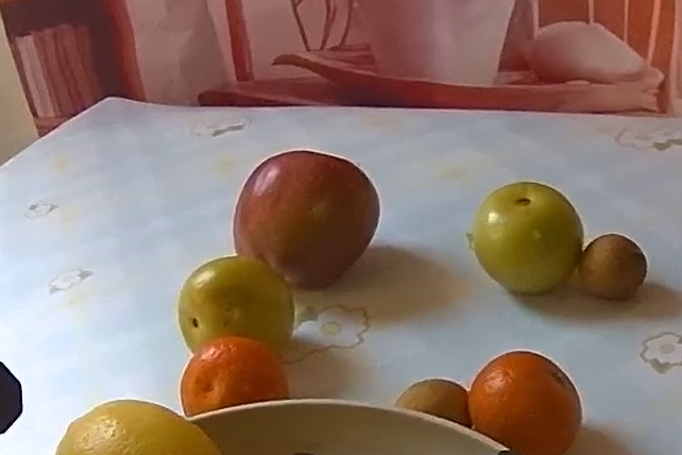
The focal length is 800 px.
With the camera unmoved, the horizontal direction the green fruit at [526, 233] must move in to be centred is left.
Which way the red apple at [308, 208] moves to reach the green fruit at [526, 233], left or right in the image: right.
